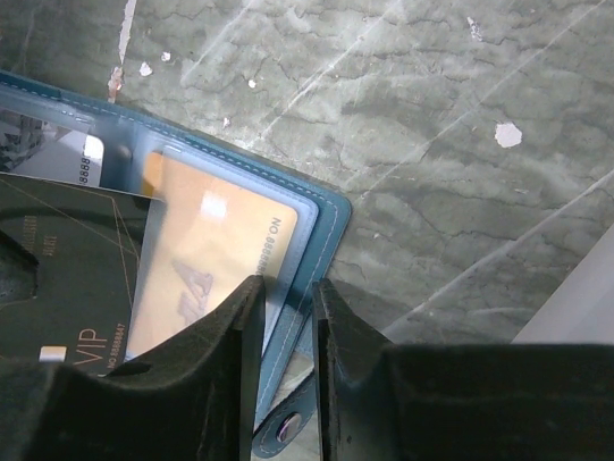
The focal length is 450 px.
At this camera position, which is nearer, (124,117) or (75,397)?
(75,397)

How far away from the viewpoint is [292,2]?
0.409ft

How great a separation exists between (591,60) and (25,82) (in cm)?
16.3

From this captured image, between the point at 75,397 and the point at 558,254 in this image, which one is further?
the point at 558,254

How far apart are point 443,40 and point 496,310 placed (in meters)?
0.085

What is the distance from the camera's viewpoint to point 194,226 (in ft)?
0.490

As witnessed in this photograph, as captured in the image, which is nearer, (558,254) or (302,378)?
(558,254)

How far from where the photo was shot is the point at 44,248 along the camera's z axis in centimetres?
14.4

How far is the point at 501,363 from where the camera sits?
1.30 inches

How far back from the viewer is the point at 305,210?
13.9 centimetres

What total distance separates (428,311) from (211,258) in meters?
0.076

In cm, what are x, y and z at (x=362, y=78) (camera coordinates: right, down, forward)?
(1.6, -4.3, 12.8)

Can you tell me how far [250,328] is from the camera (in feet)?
0.353

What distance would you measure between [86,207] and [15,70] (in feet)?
0.184

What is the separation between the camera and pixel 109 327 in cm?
16.9

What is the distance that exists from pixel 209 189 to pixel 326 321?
6.5cm

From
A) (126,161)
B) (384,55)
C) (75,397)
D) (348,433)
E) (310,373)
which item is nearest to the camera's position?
(75,397)

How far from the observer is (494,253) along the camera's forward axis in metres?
0.138

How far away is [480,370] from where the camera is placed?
0.033 m

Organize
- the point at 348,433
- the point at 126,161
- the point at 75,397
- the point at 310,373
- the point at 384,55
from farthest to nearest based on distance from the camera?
the point at 310,373
the point at 126,161
the point at 384,55
the point at 348,433
the point at 75,397

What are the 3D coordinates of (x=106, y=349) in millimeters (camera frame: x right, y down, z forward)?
(-79, 46, 173)

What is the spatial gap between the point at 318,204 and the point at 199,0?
7.0 centimetres

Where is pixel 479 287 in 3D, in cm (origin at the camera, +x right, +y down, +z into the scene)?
(5.6, 1.8, 14.3)
